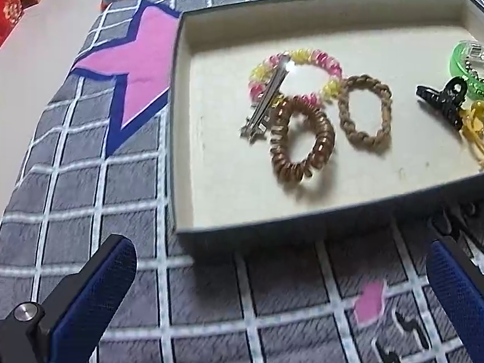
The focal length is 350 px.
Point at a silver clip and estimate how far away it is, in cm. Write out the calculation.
Pixel: (255, 126)
Edges: (248, 139), (287, 70)
Apparent span = √((287 - 248)² + (139 - 70)²) = 79 px
Real span ≈ 5.4 cm
Depth = focal length × real span / apparent span = 350 × 5.4 / 79 = 23.9 cm
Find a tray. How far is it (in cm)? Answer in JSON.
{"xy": [230, 203], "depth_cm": 19.4}
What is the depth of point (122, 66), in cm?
29.0
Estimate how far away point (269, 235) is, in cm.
16.0
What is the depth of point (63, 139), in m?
0.232
